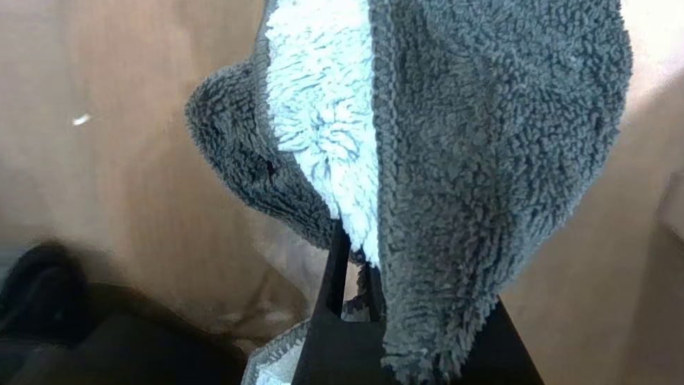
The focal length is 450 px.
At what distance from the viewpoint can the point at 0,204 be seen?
1.608 feet

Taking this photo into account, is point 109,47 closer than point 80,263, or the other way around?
point 109,47

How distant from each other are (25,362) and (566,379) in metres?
0.58

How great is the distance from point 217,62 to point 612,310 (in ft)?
1.68

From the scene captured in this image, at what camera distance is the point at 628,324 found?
52.7 cm

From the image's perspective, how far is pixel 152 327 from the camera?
0.51 metres

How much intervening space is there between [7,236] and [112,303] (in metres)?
0.13

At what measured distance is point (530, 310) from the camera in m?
0.53

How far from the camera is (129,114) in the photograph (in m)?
0.45

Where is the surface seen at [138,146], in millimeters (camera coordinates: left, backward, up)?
(204, -460, 46)

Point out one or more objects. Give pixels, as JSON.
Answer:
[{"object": "cloth", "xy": [454, 117]}]

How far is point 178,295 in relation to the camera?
0.54m

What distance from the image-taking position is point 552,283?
51.0cm

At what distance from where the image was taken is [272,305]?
0.54 metres

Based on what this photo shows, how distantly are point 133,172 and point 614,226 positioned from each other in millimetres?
508

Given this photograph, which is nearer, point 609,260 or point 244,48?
point 244,48

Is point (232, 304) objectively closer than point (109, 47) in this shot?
No

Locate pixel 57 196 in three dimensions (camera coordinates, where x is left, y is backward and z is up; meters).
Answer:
(0.299, -0.485, -0.003)
